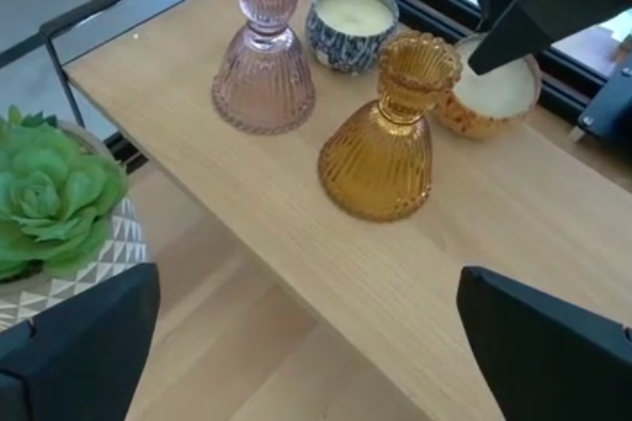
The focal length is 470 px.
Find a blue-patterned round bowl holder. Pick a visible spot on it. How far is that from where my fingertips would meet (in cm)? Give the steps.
Where the fingertips would meet: pixel (307, 285), depth ≈ 11.0 cm
Blue-patterned round bowl holder: pixel (354, 25), depth ≈ 31.7 cm
Ahead = object depth - fingertip depth = 31.7 - 11.0 = 20.7 cm
Right of the fingertips ≈ 5.1 cm
Down from the fingertips ≈ -13.9 cm
Distance = √(ahead² + right² + down²) = √(20.7² + 5.1² + (-13.9)²) = 25.5 cm
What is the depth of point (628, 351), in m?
0.065
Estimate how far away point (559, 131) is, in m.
0.522
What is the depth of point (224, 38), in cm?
34.9
